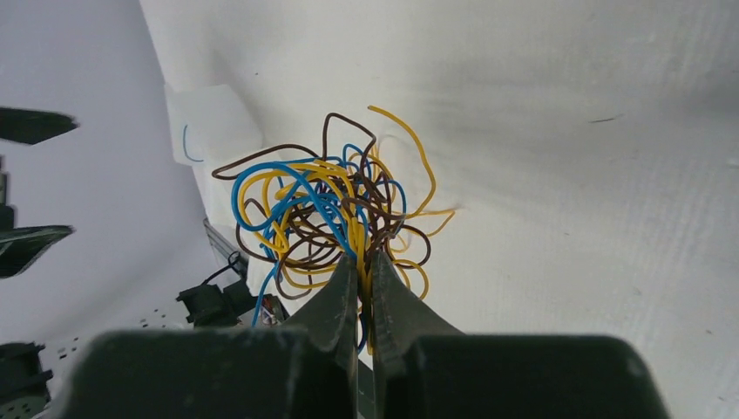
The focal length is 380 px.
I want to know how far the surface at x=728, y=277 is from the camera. 16.0 cm
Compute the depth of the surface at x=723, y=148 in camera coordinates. 14.7 cm
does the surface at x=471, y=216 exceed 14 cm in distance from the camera yes
